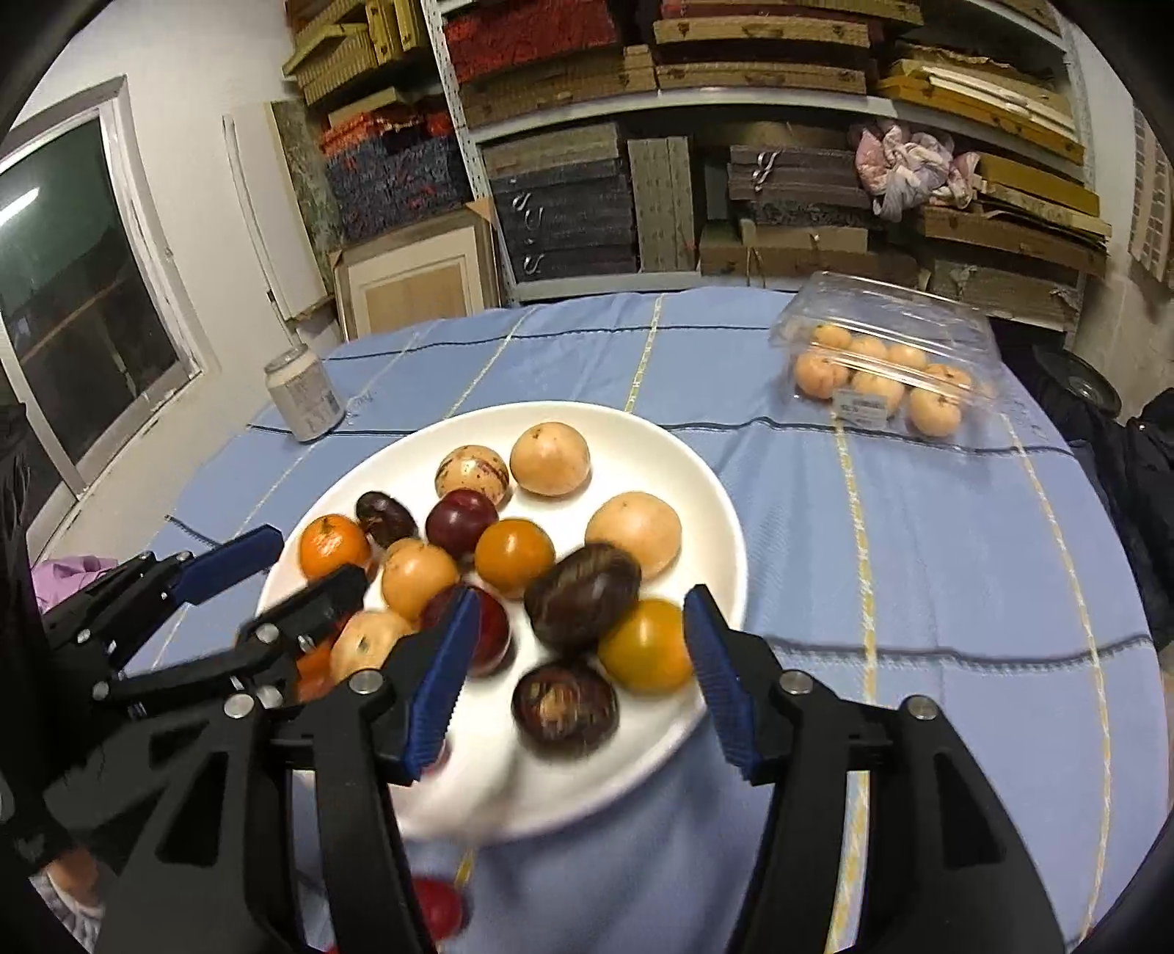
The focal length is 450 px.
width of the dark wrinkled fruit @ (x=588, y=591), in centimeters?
3.1 cm.

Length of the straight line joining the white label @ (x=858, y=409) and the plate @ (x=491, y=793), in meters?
0.307 m.

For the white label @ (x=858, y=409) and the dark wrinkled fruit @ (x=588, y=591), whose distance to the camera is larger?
The white label.

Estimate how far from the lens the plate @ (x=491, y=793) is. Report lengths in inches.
5.6 in.

